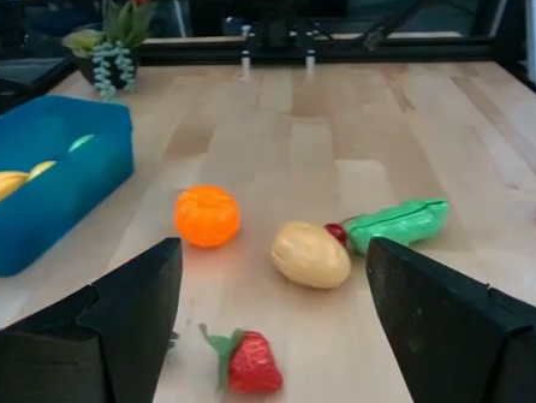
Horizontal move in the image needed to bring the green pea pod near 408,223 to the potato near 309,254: left.
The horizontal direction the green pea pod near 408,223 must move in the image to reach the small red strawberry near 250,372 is left.
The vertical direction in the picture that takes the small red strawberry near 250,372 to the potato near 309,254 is up.
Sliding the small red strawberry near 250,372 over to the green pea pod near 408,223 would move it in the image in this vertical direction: up.
